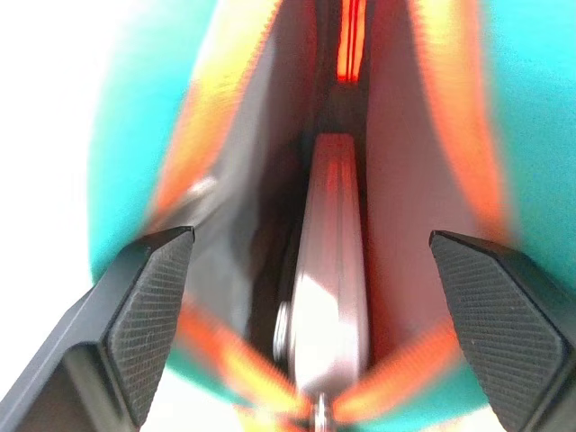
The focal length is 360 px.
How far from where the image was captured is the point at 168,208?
0.300 feet

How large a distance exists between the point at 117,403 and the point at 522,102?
0.314 ft

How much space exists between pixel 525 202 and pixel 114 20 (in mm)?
97

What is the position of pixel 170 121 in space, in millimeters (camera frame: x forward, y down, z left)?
(81, -22, 27)

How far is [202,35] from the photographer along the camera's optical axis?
7.8 cm

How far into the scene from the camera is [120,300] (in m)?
0.062

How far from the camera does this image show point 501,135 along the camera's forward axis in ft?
0.246

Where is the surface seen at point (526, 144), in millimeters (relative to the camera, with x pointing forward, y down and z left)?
(71, -15, -48)

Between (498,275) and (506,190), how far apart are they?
2.1 cm

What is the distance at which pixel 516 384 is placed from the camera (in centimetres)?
6.6

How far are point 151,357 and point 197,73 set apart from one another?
63mm

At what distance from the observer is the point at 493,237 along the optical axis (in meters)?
0.087

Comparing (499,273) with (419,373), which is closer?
(499,273)

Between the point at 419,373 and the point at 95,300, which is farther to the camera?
the point at 419,373

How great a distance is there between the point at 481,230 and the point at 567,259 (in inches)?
0.90

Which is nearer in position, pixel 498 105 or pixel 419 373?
pixel 498 105

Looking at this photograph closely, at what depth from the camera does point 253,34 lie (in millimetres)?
87

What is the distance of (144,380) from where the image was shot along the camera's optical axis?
0.070 m

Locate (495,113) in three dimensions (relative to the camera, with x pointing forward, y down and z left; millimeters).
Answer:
(74, -22, -44)

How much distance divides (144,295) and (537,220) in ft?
0.269

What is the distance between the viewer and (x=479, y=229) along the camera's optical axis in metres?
0.092
